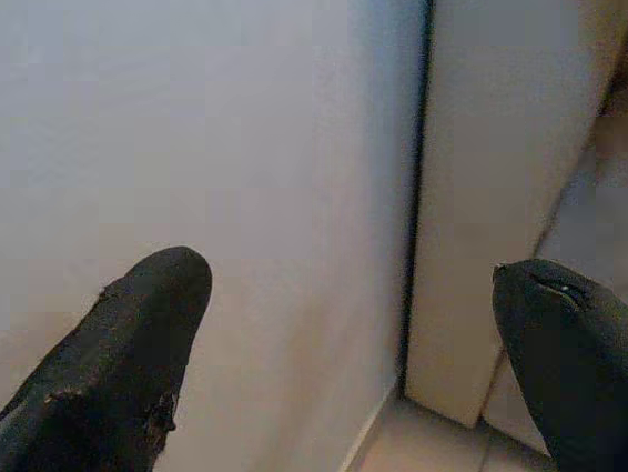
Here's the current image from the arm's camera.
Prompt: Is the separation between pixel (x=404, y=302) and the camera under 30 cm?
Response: no

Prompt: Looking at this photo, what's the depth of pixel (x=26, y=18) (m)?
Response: about 0.125 m

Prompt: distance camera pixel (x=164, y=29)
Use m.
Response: about 0.166 m

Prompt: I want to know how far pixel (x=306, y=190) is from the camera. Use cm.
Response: about 30.6 cm

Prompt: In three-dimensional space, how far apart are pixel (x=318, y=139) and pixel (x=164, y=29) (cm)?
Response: about 14.4 cm

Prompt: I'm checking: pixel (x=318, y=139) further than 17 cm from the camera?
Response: yes

